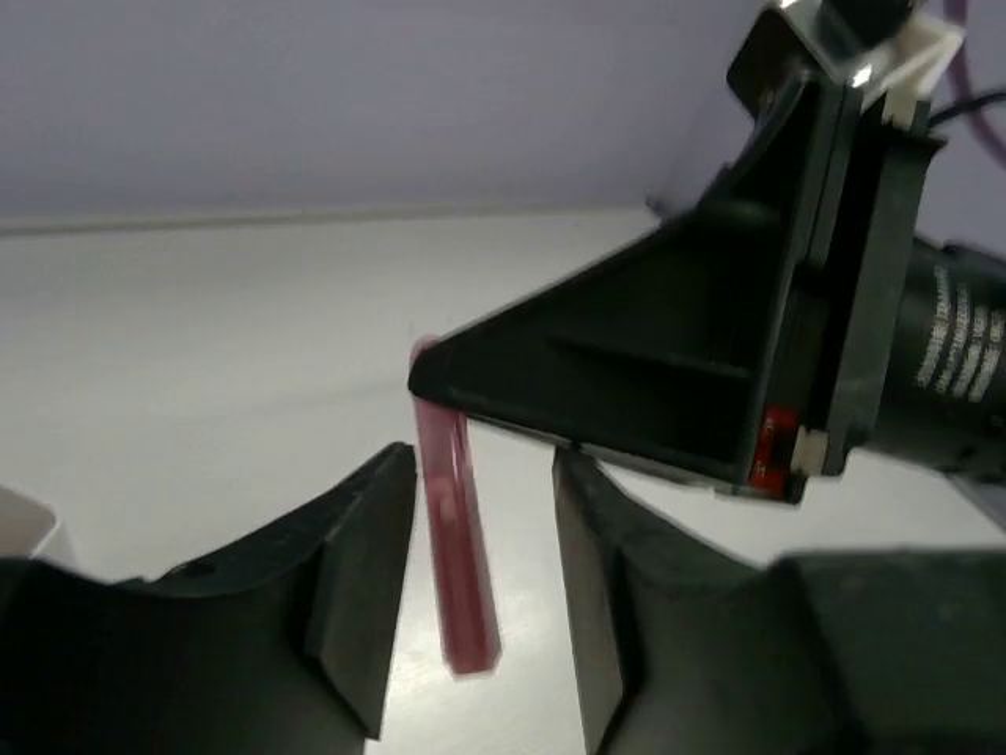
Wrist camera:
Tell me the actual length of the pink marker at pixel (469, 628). ~6.2 centimeters.
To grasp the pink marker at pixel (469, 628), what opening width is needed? ~1.2 centimeters.
